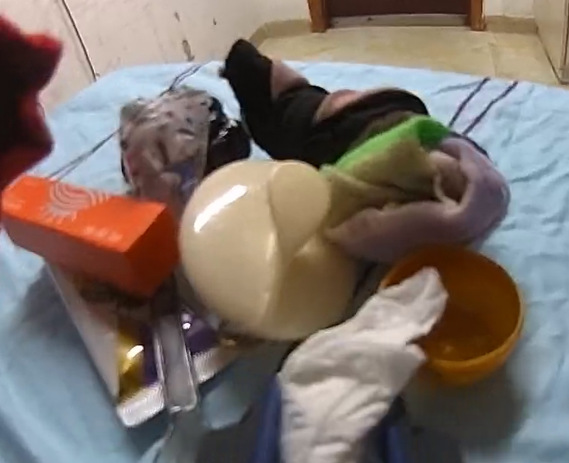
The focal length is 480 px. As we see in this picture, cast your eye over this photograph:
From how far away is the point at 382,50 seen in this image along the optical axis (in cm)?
212.7

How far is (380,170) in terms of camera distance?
0.445 feet

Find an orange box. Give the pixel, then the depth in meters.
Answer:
(86, 227), 0.156 meters

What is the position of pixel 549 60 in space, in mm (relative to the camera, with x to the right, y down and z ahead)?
(1167, -809, 1834)

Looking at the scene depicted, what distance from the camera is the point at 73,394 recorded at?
0.154m

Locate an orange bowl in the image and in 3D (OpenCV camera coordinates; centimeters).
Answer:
(475, 313), at (6.0, 2.5, 14.0)

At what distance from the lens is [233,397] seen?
0.142 m

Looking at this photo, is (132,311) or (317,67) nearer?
(132,311)

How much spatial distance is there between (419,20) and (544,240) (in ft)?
8.110

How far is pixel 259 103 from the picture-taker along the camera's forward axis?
205 millimetres

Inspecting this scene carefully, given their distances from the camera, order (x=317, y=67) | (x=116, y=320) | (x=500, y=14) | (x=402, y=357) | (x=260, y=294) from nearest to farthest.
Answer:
(x=402, y=357) < (x=260, y=294) < (x=116, y=320) < (x=317, y=67) < (x=500, y=14)

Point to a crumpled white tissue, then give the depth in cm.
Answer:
(350, 367), 10.4 cm

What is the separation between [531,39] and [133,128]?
95.50 inches

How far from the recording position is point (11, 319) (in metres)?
0.191

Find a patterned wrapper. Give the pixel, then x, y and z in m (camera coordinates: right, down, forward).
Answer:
[164, 142], at (-0.044, -0.033, 0.170)

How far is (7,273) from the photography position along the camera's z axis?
0.709 ft

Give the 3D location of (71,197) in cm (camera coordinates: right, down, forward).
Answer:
(-8.2, -1.5, 17.2)

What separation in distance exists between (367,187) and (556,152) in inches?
4.66

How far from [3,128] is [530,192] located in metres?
0.186

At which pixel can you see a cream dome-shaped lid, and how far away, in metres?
(257,258), 0.136 metres

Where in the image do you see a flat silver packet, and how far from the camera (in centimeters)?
(156, 367), 14.6 centimeters

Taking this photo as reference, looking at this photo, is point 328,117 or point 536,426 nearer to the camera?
point 536,426

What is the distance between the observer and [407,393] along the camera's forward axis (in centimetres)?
13.0
